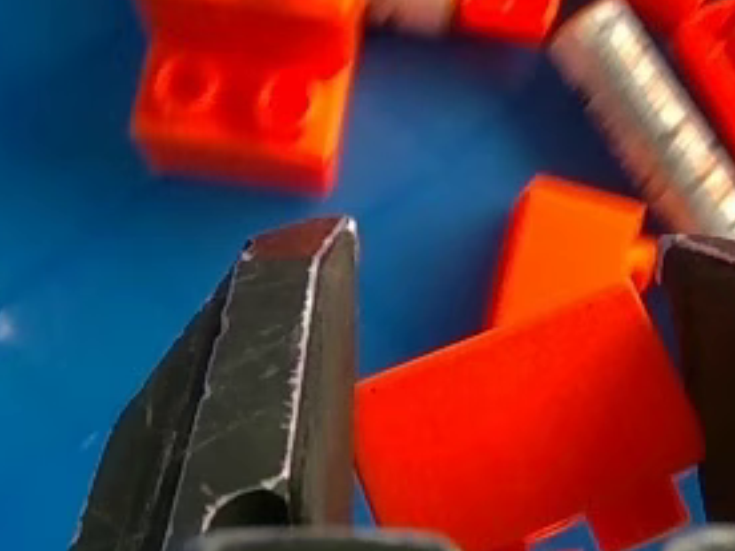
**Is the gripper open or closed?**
It's open.

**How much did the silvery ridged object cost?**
I can't tell its price from a photo.

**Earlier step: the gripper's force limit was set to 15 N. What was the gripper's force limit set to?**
15 N

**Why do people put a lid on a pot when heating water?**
A lid keeps the heat in, so the water boils sooner.

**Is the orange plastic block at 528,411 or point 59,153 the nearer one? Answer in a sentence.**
The orange plastic block at 528,411 is the nearer one.

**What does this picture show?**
It shows two dark, scratched gripper jaws near red and orange plastic blocks and a silvery ridged object on a blue surface.

